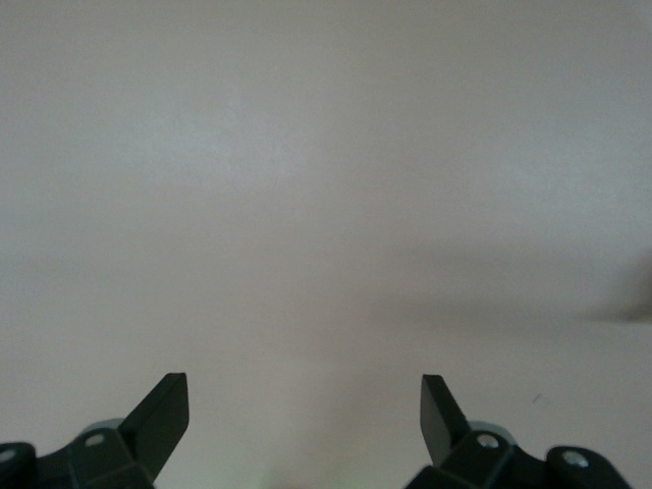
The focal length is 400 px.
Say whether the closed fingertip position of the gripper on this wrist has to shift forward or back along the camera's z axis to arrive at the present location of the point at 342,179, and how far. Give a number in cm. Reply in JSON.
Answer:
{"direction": "forward", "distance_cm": 44.4}

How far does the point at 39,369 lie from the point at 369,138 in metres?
0.684

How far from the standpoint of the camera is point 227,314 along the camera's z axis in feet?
2.131

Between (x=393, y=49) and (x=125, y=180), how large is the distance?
0.460m

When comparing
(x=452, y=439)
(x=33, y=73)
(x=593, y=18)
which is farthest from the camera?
(x=33, y=73)

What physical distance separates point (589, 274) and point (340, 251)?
390 millimetres

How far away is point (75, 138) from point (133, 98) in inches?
4.53

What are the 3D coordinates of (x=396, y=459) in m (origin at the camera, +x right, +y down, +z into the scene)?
(0.116, 0.362, 0.674)

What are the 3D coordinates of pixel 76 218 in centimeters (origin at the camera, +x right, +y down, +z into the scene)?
(-41.1, -4.9, 63.7)

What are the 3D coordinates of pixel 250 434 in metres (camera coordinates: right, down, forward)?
(-0.137, 0.321, 0.679)

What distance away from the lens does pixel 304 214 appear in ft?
2.031

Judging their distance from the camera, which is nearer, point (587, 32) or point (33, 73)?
point (587, 32)

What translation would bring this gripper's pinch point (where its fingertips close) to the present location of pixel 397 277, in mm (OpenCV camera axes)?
(119, -17, 463)

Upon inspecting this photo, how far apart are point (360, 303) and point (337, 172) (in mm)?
209

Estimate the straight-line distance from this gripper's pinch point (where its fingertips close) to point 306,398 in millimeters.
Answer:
536

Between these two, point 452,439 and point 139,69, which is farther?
point 139,69

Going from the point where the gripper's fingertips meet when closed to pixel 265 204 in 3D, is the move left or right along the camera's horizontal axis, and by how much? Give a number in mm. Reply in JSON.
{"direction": "left", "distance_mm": 90}

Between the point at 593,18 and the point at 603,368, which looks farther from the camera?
the point at 603,368

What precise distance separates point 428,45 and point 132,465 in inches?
24.53

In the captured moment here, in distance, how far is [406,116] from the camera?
590 mm

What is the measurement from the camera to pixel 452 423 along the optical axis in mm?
115

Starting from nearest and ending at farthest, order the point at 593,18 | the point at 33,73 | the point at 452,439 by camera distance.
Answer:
the point at 452,439 → the point at 593,18 → the point at 33,73

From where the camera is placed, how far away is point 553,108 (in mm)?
579

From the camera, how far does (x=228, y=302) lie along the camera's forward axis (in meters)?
0.646

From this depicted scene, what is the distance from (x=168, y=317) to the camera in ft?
2.149

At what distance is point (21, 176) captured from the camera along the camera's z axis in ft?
2.071

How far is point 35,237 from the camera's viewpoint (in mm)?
645
